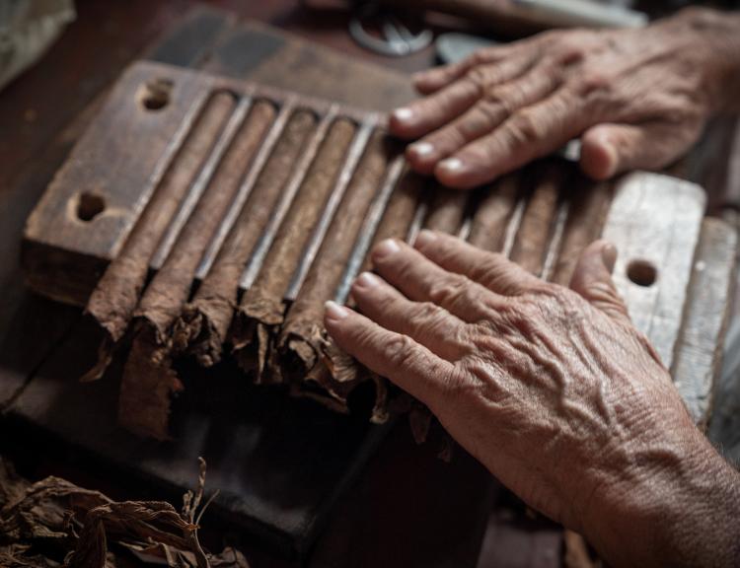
Estimate the camera's range to the wooden cigar mold at pixel (x=299, y=235). [centimeters] Digits only. -> 48
What distance is point (x=35, y=247) from the camera at (centimeters)? Digits only. -> 48
i need the depth for point (x=383, y=344)
[centimeters] Digits only. -> 44
What's the distance from my viewpoint to point (x=110, y=314) (centimeters)? Digits only. -> 45
Now find how far point (x=383, y=344) is from the wooden cigar mold at pixel (x=299, y=235). [centimeters] Digits only. -> 7
What's the camera's distance to point (x=275, y=178) (centimeters)? Digits only. -> 50
